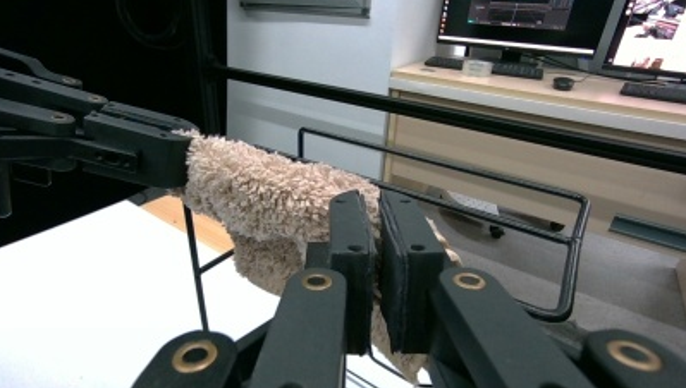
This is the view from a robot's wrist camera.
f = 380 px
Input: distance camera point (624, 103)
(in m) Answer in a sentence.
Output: In this image, the depth of point (624, 103) is roughly 1.09m.
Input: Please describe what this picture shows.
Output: Two black robotic grippers hold a beige fleecy cloth near a black metal rack, with a desk bearing monitors and keyboards in the background.
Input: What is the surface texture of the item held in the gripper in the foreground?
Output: Fluffy and shaggy
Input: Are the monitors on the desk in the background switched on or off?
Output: Switched on
